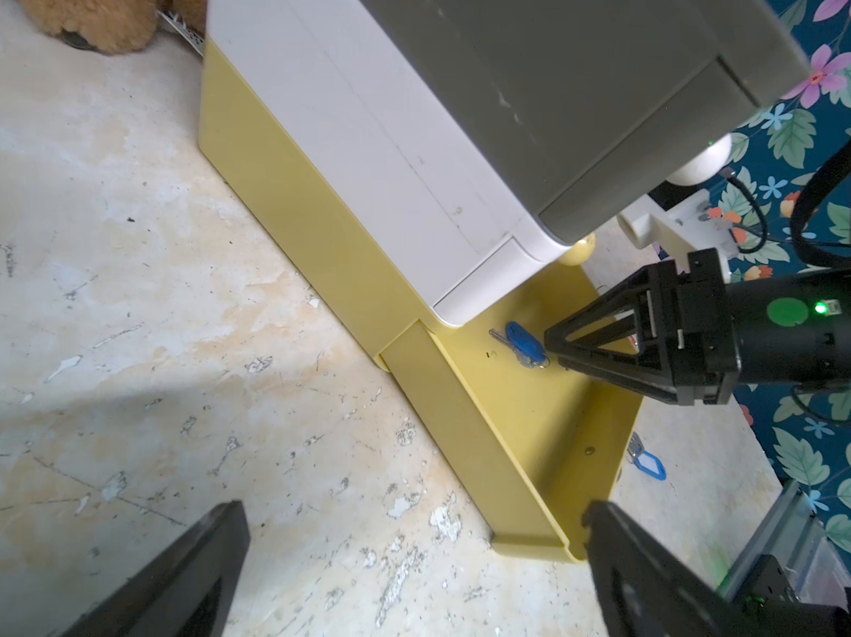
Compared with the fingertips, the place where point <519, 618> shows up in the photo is lower.
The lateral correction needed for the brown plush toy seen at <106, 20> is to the left.
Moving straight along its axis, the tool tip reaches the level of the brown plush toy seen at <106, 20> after 19.9 cm.
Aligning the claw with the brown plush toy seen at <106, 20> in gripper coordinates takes 18.5 cm to the left and 13.8 cm up.
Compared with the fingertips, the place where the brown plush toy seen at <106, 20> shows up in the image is higher.
